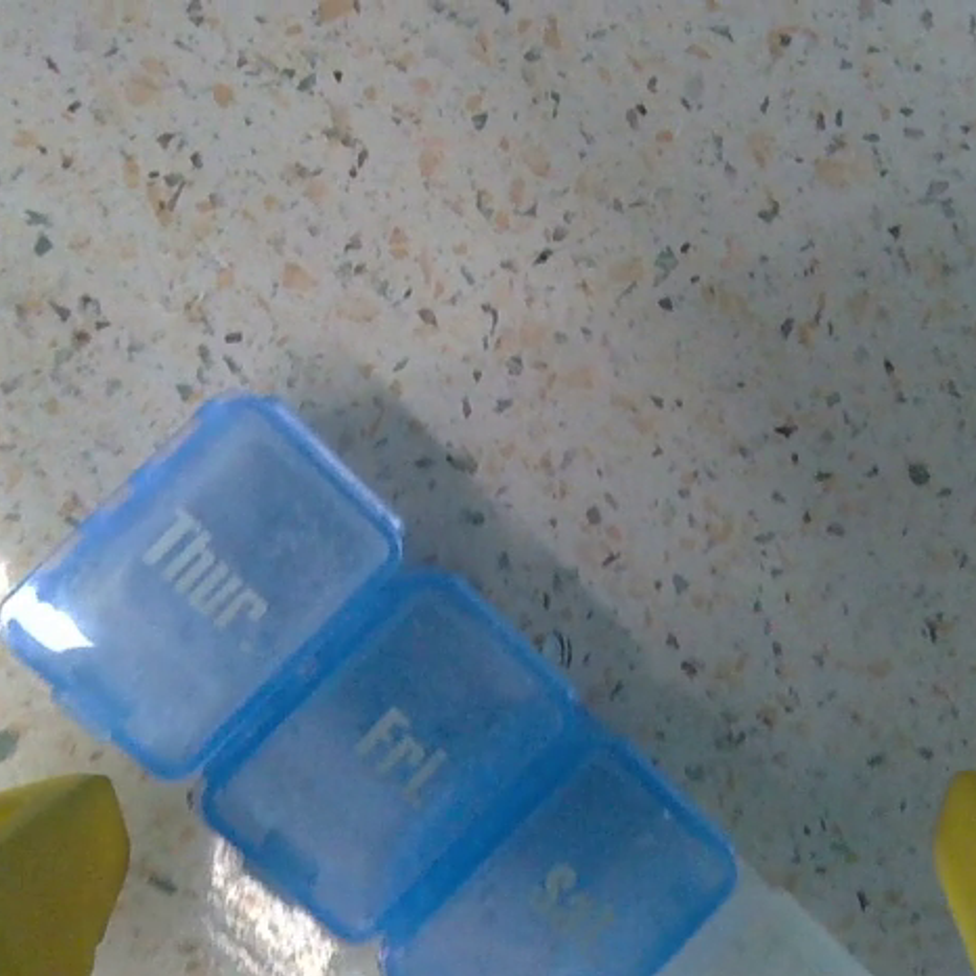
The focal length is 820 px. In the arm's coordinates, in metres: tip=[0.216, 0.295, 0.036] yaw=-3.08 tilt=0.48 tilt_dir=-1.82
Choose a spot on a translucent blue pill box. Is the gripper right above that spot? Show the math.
Translucent blue pill box: at (409, 775)
Where the gripper would land: (516, 789)
Error right in the image ≈ -0.014 m
Error up in the image ≈ 0.003 m
Image right, in the arm's axes = (cos(yaw), sin(yaw)) = (cos(-3.08), sin(-3.08)) = (-0.998, -0.062)
Image up, in the arm's axes = (-sin(yaw), cos(yaw)) = (0.062, -0.998)
Move = error right × image right + error up × image up = -0.014 × (-0.998, -0.062) + 0.003 × (0.062, -0.998) = (0.014, -0.002) m
Target = tip + move = (0.216, 0.295) + (0.014, -0.002) = (0.230, 0.293) m
Distance to move = √(0.014² + (-0.002)²) = 0.014 m
Lined up (within 0.02 m)? 0.014 < 0.02, so yes
